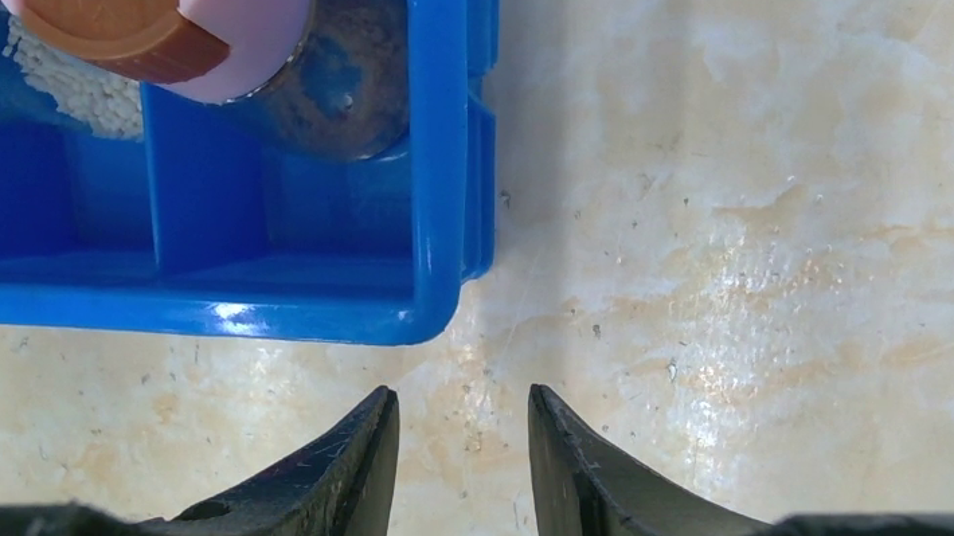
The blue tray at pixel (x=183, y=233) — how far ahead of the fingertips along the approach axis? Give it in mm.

47 mm.

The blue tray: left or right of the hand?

Left.

